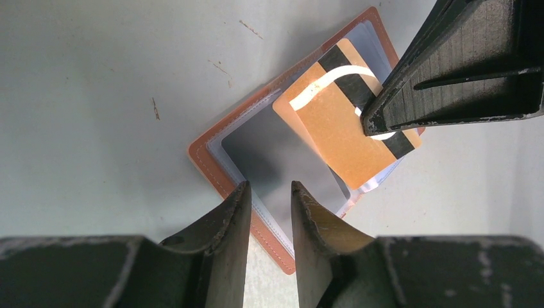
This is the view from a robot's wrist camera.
depth from camera for pixel (91, 77)
Give it in centimetres.
Answer: About 12.1 centimetres
distance from camera to pixel (331, 241) (centimetres)?
Answer: About 7.1 centimetres
how far away is pixel (215, 98) from pixel (91, 77)
Give it in centimetres.
Answer: About 5.6 centimetres
What depth does the camera see pixel (231, 211) at (centimetres)?
Answer: About 9.9 centimetres
Between pixel (228, 251) and pixel (231, 211), how far is it (centimetres)?
Answer: About 2.6 centimetres
Which is closest to the camera between pixel (217, 70) and pixel (228, 251)?
Answer: Pixel (228, 251)
So how far away from us is pixel (215, 98) in this picture (centimetres)?
Answer: About 14.6 centimetres
